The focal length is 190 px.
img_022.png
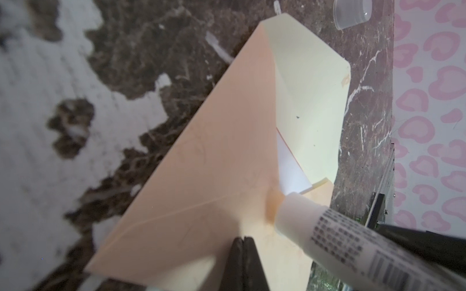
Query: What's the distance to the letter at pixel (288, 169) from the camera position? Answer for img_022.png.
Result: 12.6 centimetres
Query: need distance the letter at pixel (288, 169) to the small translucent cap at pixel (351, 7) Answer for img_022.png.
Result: 14.3 centimetres
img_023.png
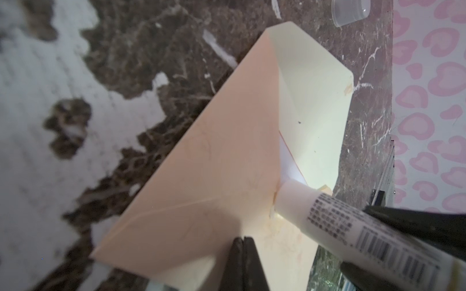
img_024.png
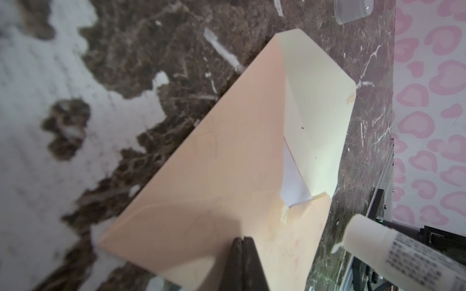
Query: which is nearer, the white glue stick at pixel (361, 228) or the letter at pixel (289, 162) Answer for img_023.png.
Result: the white glue stick
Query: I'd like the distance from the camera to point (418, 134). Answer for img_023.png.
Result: 49.1 centimetres
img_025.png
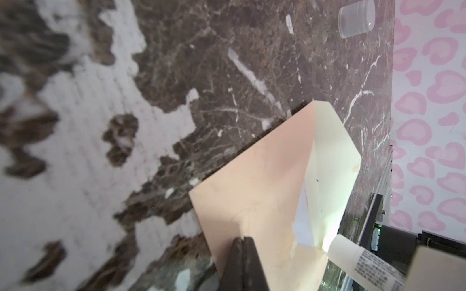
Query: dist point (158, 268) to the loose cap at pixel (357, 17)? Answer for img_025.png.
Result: 22.0 centimetres
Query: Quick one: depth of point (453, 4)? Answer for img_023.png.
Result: 37.1 centimetres
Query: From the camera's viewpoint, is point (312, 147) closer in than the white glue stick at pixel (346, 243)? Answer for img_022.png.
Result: nope
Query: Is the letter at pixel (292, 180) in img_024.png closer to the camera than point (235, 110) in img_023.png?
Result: nope
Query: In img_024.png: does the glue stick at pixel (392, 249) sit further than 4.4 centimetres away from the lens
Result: yep
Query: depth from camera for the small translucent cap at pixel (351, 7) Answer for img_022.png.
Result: 15.5 centimetres
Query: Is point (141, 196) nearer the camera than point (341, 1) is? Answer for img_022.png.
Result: yep
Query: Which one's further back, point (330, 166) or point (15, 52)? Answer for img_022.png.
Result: point (330, 166)
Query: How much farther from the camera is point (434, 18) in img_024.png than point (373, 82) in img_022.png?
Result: 9.8 centimetres
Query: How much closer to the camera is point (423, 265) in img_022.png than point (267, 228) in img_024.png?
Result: 4.7 centimetres
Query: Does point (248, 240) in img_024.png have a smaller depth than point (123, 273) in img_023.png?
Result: nope
